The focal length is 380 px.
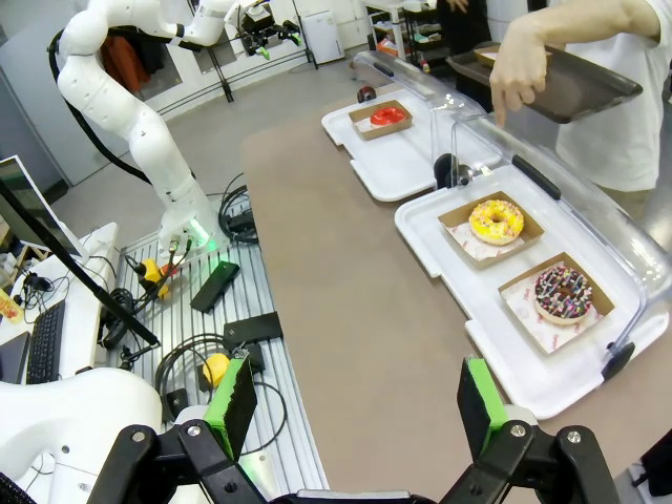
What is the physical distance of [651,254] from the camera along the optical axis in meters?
0.333

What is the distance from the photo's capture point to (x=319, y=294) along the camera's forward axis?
65.1 cm

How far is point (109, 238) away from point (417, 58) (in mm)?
2763

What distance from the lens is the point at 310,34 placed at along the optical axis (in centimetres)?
357.8

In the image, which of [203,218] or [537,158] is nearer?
[537,158]

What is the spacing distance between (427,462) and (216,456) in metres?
0.425

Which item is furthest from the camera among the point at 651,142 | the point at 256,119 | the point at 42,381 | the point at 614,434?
the point at 256,119

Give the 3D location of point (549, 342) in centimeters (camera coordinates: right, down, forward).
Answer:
(30.3, 11.8, 47.4)

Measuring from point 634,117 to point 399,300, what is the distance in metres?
0.579

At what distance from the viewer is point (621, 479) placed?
0.332m

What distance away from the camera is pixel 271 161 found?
98.4cm

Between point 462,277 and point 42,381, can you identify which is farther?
point 42,381

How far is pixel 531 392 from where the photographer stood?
0.435 meters

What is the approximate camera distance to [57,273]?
1.067 metres

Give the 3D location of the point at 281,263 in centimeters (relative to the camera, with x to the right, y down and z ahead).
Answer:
(-10.5, 0.6, 72.4)

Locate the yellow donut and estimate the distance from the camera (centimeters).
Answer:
[496,221], 63.6 centimeters

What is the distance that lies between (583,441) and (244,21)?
1055 mm

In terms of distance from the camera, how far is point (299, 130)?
106.7 centimetres
